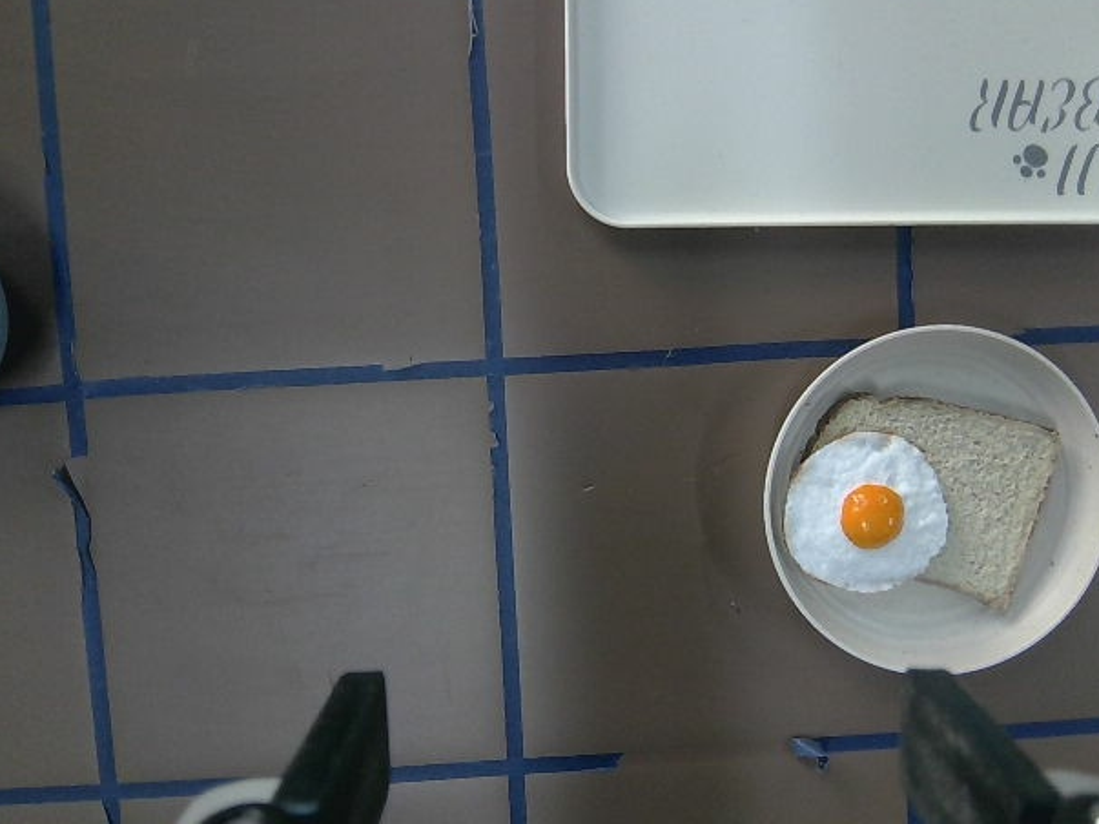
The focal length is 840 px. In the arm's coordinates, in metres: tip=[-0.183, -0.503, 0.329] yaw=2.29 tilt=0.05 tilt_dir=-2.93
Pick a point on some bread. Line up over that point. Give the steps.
Bread: pixel (994, 460)
Spot straight below the gripper: (578, 453)
Gap right in the picture ~ 0.236 m
Gap up in the picture ~ -0.004 m
Picture right, in the arm's axes = (cos(yaw), sin(yaw)) = (cos(2.29), sin(2.29)) = (-0.659, 0.752)
Picture up, in the arm's axes = (-sin(yaw), cos(yaw)) = (-0.752, -0.659)
Move = gap right * picture right + gap up * picture up = 0.236 * (-0.659, 0.752) + (-0.004) * (-0.752, -0.659) = (-0.153, 0.180) m
Goal = tip + move = (-0.183, -0.503) + (-0.153, 0.180) = (-0.336, -0.323) m
Distance to move = sqrt((-0.153)**2 + 0.180**2) = 0.236 m
Lined up before the move (within 0.02 m)? 0.236 >= 0.02, so no
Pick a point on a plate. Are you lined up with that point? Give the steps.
Plate: pixel (921, 624)
Spot straight below the gripper: (578, 453)
Gap right in the picture ~ 0.200 m
Gap up in the picture ~ -0.103 m
Picture right, in the arm's axes = (cos(yaw), sin(yaw)) = (cos(2.29), sin(2.29)) = (-0.659, 0.752)
Picture up, in the arm's axes = (-sin(yaw), cos(yaw)) = (-0.752, -0.659)
Move = gap right * picture right + gap up * picture up = 0.200 * (-0.659, 0.752) + (-0.103) * (-0.752, -0.659) = (-0.054, 0.218) m
Goal = tip + move = (-0.183, -0.503) + (-0.054, 0.218) = (-0.237, -0.285) m
Distance to move = sqrt((-0.054)**2 + 0.218**2) = 0.225 m
Lined up (within 0.02 m)? 0.225 >= 0.02, so no
